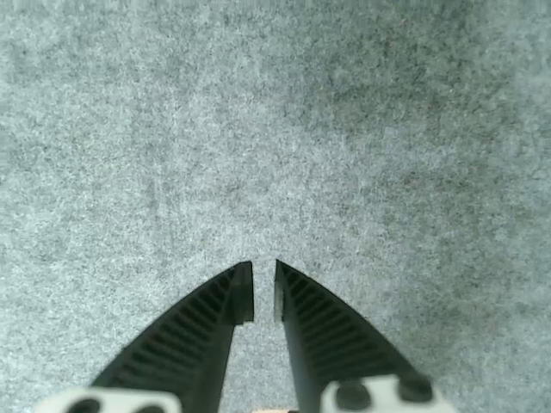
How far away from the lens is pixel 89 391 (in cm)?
7.5

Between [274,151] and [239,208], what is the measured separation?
0.036m

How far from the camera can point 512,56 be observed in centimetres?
18.2

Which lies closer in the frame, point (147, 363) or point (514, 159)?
point (147, 363)

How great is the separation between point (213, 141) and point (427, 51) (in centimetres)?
11.0

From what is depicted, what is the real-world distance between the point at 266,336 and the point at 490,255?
13.7cm

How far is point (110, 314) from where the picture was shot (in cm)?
22.9

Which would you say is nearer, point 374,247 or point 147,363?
point 147,363

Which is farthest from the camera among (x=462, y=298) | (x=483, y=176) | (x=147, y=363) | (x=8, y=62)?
(x=462, y=298)

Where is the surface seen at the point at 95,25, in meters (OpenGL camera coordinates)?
(-0.080, 0.082, -0.175)

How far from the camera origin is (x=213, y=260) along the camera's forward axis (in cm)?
21.6

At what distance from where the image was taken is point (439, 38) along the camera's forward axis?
179mm

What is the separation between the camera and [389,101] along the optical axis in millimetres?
188

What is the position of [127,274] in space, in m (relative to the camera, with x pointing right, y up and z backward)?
(-0.082, -0.038, -0.219)

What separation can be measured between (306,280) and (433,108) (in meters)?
0.119

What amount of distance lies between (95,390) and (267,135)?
141mm

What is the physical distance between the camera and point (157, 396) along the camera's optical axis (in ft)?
0.248

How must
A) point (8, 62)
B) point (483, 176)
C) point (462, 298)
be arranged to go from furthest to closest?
1. point (462, 298)
2. point (483, 176)
3. point (8, 62)

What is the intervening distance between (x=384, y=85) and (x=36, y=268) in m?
0.209

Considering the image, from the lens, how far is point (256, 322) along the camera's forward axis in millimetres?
231

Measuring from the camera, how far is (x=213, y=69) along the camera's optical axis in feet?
0.598

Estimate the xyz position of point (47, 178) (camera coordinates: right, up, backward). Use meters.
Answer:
(-0.116, 0.015, -0.200)

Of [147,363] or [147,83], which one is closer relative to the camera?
[147,363]
